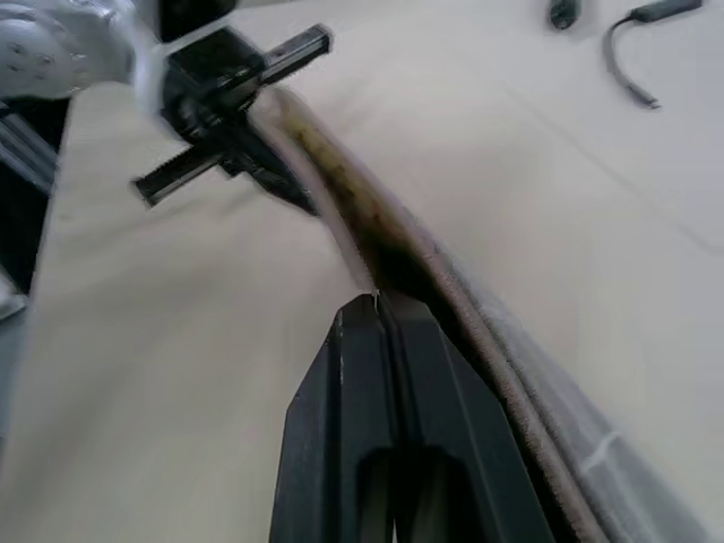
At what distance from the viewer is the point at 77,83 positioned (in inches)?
10.74

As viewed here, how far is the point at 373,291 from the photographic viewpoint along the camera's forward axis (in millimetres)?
101

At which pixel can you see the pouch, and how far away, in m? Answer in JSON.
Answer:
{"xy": [487, 329], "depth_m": 0.085}

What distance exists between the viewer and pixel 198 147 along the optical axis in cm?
22.9

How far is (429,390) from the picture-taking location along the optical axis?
0.208ft

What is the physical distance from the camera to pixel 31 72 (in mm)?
261

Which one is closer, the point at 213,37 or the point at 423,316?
the point at 423,316

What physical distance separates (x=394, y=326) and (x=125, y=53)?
0.829 ft

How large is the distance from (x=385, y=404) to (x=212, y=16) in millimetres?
229

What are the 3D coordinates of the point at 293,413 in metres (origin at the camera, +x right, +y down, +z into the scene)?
(-0.010, 0.022, 0.069)

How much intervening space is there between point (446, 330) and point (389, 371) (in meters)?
0.02

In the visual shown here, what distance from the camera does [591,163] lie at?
0.33 meters

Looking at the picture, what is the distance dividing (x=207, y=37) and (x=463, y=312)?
19.9cm

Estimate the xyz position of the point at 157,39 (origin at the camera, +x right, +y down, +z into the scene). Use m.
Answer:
(-0.098, -0.115, 0.219)

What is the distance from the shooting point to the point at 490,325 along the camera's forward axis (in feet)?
0.28

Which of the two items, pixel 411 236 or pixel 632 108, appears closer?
pixel 411 236

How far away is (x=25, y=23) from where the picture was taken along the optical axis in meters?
0.24

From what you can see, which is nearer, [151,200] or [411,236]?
[411,236]
